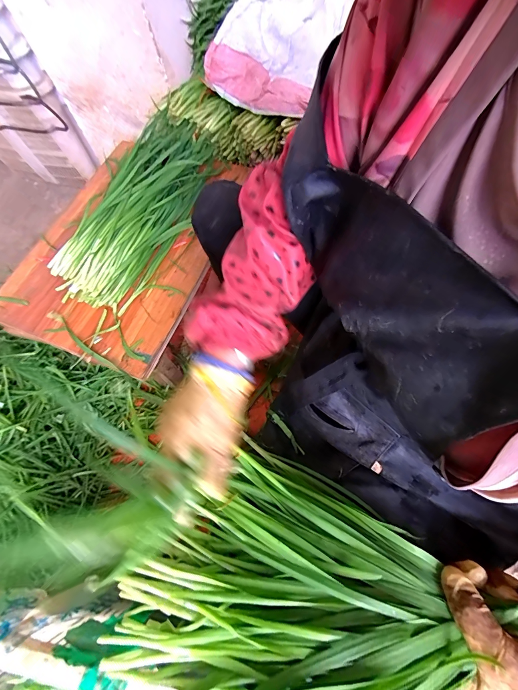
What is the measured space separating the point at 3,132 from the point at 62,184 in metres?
0.200

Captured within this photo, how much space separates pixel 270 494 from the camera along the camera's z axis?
30.7 centimetres

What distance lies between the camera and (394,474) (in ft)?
1.097

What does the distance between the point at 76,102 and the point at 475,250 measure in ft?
3.346

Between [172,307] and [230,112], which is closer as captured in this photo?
[172,307]

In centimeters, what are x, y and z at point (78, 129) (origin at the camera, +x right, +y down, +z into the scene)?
(-52.9, -63.4, 87.9)

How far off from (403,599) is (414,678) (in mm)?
44

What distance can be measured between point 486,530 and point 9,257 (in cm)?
137.7

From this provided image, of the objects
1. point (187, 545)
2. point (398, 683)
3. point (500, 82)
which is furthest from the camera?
point (187, 545)

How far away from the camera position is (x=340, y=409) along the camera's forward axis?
0.361 m

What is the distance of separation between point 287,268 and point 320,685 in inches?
13.33

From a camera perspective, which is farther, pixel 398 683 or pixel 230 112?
pixel 230 112

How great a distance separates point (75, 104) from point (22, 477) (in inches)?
36.01

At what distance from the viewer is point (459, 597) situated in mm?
234

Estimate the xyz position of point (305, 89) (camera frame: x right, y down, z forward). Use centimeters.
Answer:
(8.9, -49.2, 57.5)

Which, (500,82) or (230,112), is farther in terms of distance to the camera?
(230,112)

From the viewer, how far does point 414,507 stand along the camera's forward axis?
1.047ft

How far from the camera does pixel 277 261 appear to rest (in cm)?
30.9

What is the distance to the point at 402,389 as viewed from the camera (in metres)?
0.239

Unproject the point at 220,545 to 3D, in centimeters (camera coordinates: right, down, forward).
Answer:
(-3.8, 19.9, 29.7)

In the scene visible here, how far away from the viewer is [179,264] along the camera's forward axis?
0.598 meters

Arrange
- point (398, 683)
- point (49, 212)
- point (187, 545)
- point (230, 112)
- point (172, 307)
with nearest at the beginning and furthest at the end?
point (398, 683)
point (187, 545)
point (172, 307)
point (230, 112)
point (49, 212)

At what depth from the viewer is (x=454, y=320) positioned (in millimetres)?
177
